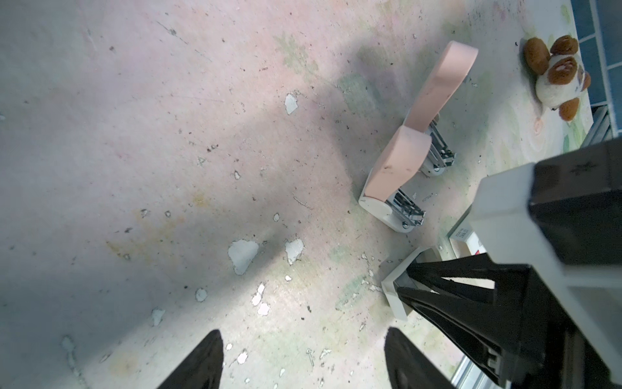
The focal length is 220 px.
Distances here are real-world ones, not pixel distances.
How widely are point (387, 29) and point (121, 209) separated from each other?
0.231m

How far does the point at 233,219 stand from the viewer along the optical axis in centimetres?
13.6

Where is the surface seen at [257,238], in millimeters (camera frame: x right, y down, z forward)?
(-29, 16, 143)

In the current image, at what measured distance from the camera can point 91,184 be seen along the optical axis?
10.7 cm

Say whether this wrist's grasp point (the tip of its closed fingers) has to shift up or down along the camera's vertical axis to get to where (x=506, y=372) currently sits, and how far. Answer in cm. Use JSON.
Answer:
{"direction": "down", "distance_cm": 2.8}

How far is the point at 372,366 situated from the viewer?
7.37 inches

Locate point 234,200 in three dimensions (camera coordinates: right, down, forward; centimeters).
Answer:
(-4.2, -0.7, 13.6)

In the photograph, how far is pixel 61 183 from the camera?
10.3cm

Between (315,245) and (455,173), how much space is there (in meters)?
0.179

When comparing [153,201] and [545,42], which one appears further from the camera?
[545,42]

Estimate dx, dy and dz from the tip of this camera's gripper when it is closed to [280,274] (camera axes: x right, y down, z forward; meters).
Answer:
(-0.014, -0.011, 0.056)

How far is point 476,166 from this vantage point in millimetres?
247

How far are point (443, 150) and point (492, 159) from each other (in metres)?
0.122

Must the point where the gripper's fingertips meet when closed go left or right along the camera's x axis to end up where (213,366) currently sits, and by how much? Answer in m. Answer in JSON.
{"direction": "left", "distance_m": 0.032}

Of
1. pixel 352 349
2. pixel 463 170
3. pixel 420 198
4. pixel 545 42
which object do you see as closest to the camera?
pixel 352 349

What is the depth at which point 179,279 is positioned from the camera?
0.125 meters

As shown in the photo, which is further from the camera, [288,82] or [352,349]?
[352,349]

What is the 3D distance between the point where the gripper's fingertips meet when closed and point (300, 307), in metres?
0.064

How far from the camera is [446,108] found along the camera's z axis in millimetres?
221

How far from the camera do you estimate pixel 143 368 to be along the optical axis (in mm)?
118

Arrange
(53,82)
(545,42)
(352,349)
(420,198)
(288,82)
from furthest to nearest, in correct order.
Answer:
(545,42), (420,198), (352,349), (288,82), (53,82)

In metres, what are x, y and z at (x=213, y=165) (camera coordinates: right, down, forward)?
(-0.053, -0.026, 0.130)

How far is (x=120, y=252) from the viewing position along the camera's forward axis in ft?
0.370

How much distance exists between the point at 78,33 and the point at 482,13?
0.360 m

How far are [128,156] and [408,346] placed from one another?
0.498 feet

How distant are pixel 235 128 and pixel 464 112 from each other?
243 mm
